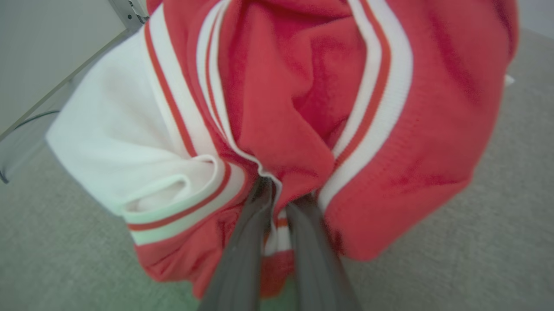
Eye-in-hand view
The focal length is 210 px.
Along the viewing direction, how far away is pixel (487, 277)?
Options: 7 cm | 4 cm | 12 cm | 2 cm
7 cm
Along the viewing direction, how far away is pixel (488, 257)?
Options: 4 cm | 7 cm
7 cm
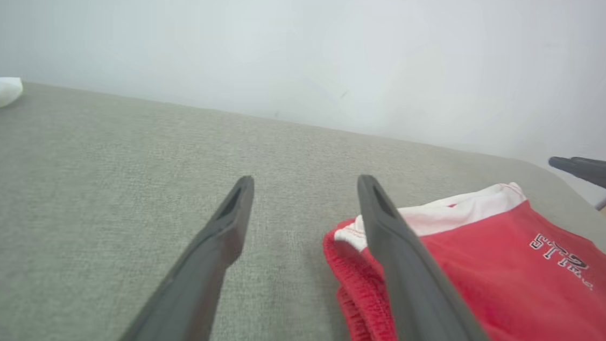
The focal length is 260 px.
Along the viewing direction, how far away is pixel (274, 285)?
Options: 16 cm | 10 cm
16 cm
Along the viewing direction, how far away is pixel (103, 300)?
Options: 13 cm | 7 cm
13 cm
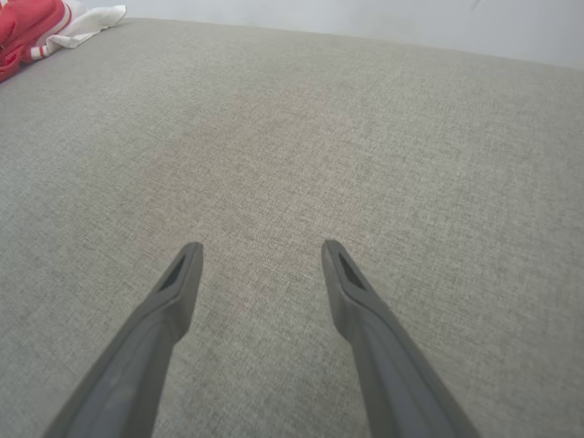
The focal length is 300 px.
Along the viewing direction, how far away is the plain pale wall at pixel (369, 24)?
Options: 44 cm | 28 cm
44 cm
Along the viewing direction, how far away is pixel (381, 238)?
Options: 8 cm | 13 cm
13 cm
